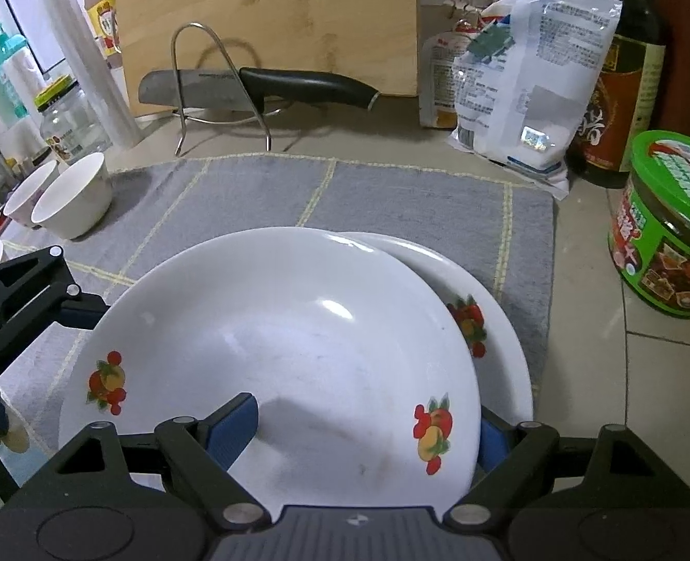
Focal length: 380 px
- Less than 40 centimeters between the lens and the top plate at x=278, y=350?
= yes
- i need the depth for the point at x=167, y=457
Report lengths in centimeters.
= 7.4
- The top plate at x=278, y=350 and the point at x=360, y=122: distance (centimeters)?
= 27.1
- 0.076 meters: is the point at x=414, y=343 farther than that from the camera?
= yes
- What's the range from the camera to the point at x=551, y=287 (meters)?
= 0.207
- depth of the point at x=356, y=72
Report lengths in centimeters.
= 28.5
